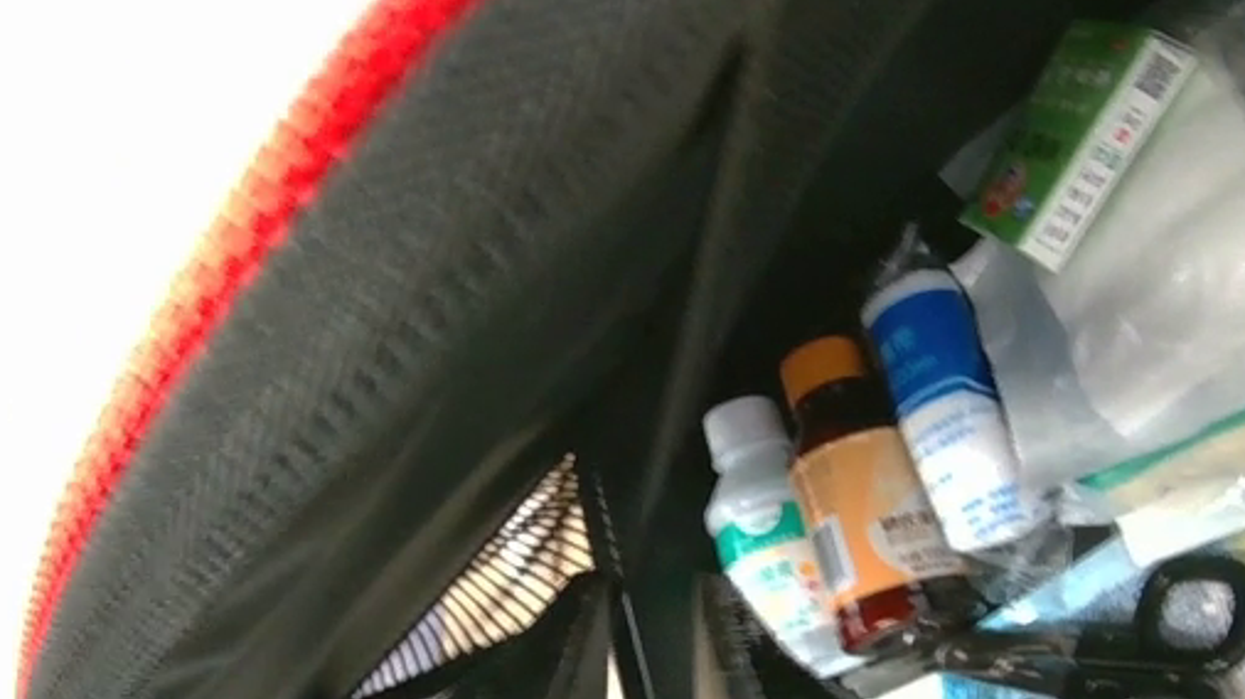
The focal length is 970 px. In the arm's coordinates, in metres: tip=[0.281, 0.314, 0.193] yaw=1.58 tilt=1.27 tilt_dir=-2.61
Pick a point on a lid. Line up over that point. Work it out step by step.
Lid: at (825, 363)
Going straight down, the gripper lands at: (1219, 586)
Offset right in the image ≈ -0.105 m
Offset up in the image ≈ 0.071 m
Image right, in the arm's axes = (cos(yaw), sin(yaw)) = (cos(1.58), sin(1.58)) = (-0.009, 1.000)
Image up, in the arm's axes = (-sin(yaw), cos(yaw)) = (-1.000, -0.009)
Move = offset right × image right + offset up × image up = -0.105 × (-0.009, 1.000) + 0.071 × (-1.000, -0.009) = (-0.070, -0.106) m
Target = tip + move = (0.281, 0.314) + (-0.070, -0.106) = (0.211, 0.208) m
Distance to move = √((-0.070)² + (-0.106)²) = 0.127 m
Lined up to begin with (within 0.02 m)? 0.127 ≥ 0.02, so no
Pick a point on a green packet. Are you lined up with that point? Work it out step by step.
Green packet: at (1103, 92)
Going straight down, the gripper lands at: (1219, 586)
Offset right in the image ≈ 0.011 m (measured in the arm's xy plane; from this camera angle, the point appears left of the landing spot)
Offset up in the image ≈ 0.106 m
Image right, in the arm's axes = (cos(yaw), sin(yaw)) = (cos(1.58), sin(1.58)) = (-0.009, 1.000)
Image up, in the arm's axes = (-sin(yaw), cos(yaw)) = (-1.000, -0.009)
Move = offset right × image right + offset up × image up = 0.011 × (-0.009, 1.000) + 0.106 × (-1.000, -0.009) = (-0.106, 0.010) m
Target = tip + move = (0.281, 0.314) + (-0.106, 0.010) = (0.175, 0.324) m
Distance to move = √((-0.106)² + 0.010²) = 0.106 m
Lined up (within 0.02 m)? 0.106 ≥ 0.02, so no
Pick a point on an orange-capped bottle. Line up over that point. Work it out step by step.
Orange-capped bottle: at (896, 584)
Going straight down, the gripper lands at: (1219, 586)
Offset right in the image ≈ -0.079 m
Offset up in the image ≈ 0.001 m
Image right, in the arm's axes = (cos(yaw), sin(yaw)) = (cos(1.58), sin(1.58)) = (-0.009, 1.000)
Image up, in the arm's axes = (-sin(yaw), cos(yaw)) = (-1.000, -0.009)
Move = offset right × image right + offset up × image up = -0.079 × (-0.009, 1.000) + 0.001 × (-1.000, -0.009) = (0.000, -0.079) m
Target = tip + move = (0.281, 0.314) + (0.000, -0.079) = (0.281, 0.235) m
Distance to move = √(0.000² + (-0.079)²) = 0.079 m
Lined up to begin with (within 0.02 m)? 0.079 ≥ 0.02, so no
